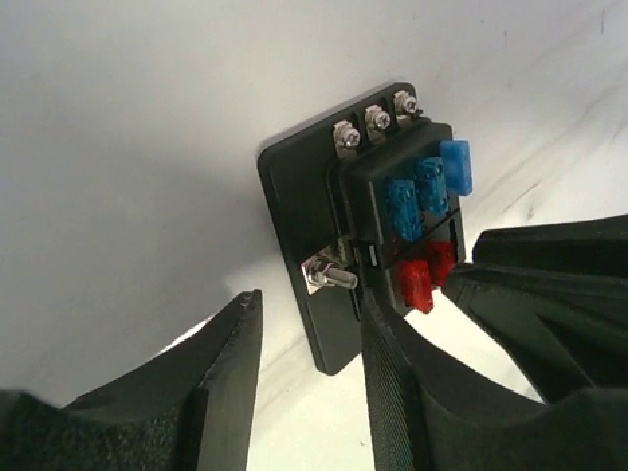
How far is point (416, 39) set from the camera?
0.190 m

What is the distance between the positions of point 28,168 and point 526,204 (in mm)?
240

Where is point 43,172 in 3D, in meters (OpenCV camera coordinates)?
(-0.059, -0.014, 0.113)

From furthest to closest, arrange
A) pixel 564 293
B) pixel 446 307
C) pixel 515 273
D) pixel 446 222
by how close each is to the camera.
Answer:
pixel 446 307
pixel 446 222
pixel 515 273
pixel 564 293

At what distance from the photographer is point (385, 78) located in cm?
18.2

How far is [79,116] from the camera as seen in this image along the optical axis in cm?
11.6

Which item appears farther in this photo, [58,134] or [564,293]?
[564,293]

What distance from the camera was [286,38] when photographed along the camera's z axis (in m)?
0.150

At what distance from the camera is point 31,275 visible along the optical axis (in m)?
0.116

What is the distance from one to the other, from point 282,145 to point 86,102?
5.6 centimetres

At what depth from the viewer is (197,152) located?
0.138 m

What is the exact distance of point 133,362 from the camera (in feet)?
0.452

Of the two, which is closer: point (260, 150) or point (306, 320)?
point (260, 150)

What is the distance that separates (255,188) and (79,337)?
0.202 ft

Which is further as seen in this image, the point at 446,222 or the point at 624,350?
the point at 446,222

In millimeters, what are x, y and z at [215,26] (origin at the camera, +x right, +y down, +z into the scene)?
(-25, -54, 134)

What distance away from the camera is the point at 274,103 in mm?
152

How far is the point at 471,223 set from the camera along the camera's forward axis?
0.795ft

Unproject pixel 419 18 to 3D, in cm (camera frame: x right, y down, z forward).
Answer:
(3.8, -7.8, 18.8)

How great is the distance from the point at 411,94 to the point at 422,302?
7.3cm

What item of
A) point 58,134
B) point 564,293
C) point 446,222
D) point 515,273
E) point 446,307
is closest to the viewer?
point 58,134

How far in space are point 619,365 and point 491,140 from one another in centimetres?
13.7

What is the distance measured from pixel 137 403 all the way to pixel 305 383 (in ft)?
0.390
